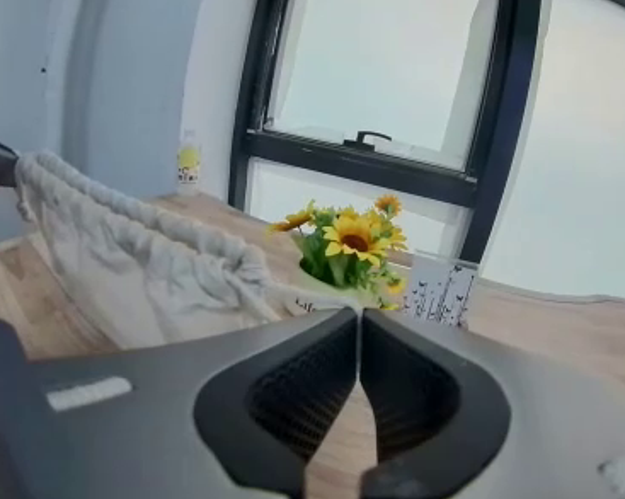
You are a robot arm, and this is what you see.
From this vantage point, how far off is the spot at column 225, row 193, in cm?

99.0 cm

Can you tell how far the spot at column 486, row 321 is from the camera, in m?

0.395 m

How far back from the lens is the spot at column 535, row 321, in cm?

38.6 cm

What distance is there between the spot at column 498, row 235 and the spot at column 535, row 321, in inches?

17.4 in

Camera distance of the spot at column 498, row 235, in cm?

73.2 cm

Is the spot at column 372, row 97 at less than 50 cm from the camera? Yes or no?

no

